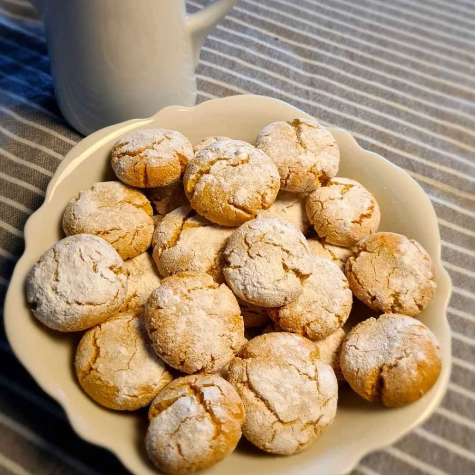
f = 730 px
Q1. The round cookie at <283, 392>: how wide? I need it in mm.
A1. 50

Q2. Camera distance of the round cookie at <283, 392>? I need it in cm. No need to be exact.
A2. 30

